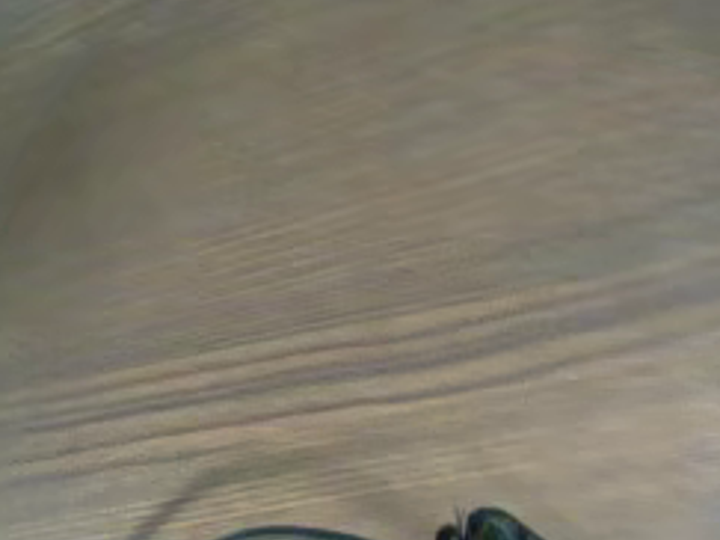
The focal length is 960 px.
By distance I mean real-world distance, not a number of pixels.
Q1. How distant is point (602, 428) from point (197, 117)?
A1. roughly 18.0 centimeters

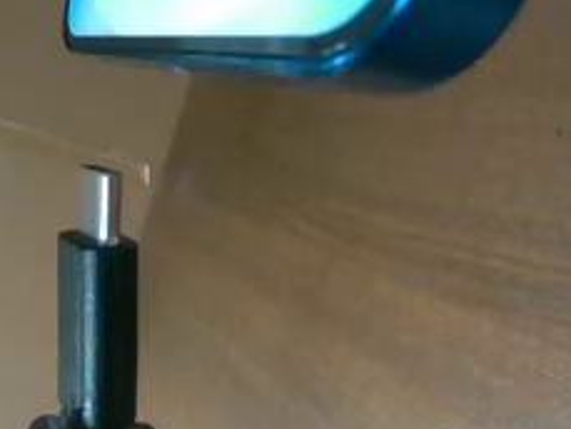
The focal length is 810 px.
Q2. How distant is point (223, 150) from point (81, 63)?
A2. roughly 20.4 centimeters

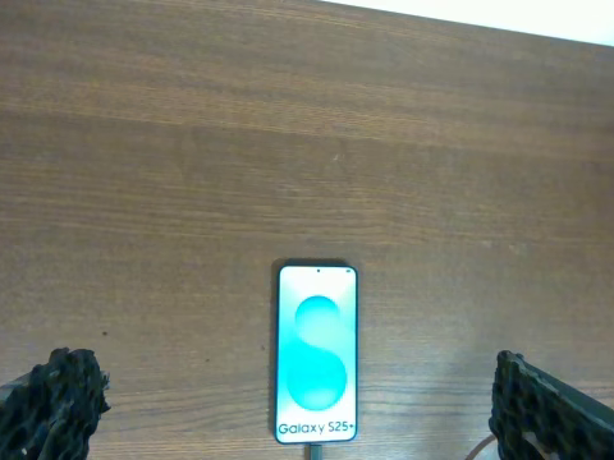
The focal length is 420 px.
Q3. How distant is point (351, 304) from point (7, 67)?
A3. roughly 37.5 centimeters

